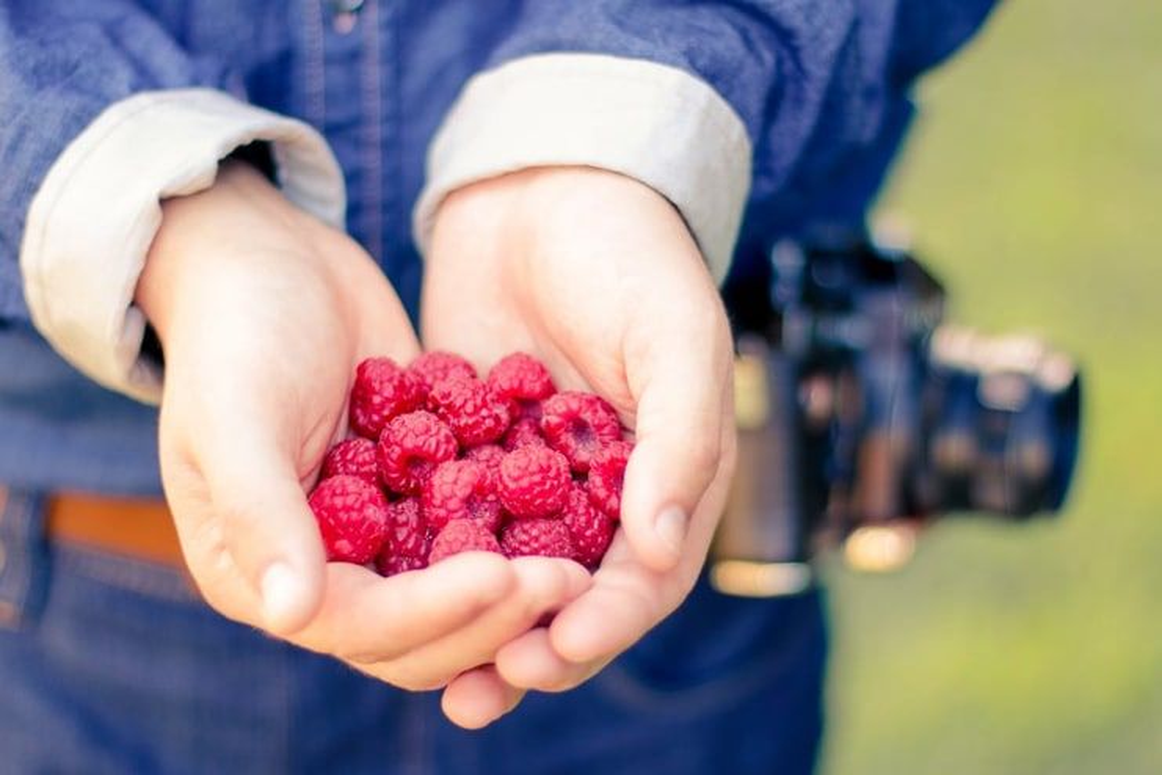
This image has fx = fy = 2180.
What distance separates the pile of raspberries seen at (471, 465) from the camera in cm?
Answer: Approx. 59 cm
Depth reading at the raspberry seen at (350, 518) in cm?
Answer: Approx. 55 cm
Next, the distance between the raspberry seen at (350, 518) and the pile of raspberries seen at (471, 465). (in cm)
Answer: Approx. 5 cm
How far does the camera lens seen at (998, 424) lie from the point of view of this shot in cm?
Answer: Approx. 71 cm
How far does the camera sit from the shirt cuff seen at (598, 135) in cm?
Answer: Approx. 59 cm
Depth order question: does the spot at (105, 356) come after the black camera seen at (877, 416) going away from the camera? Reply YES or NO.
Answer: NO
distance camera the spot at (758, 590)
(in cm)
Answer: Approx. 67 cm
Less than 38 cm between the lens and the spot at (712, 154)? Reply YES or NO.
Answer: NO
